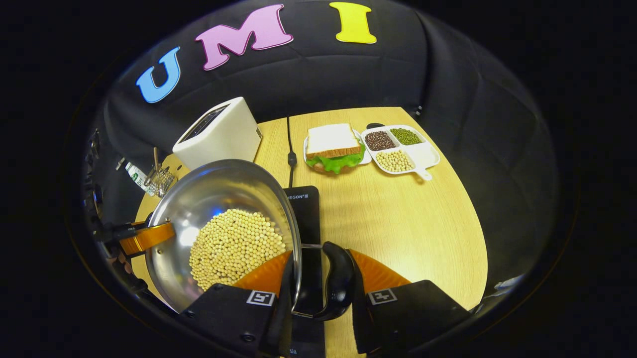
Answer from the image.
Prompt: To swap the places of the boxy cream toaster located at column 222, row 137 and the sandwich located at column 335, row 150, which way in the image must the sandwich located at column 335, row 150 move, left or right?
Response: left

Prompt: After a left-right flip of the image, is the sandwich located at column 335, row 150 to the right or left of the boxy cream toaster located at column 222, row 137?
Response: left

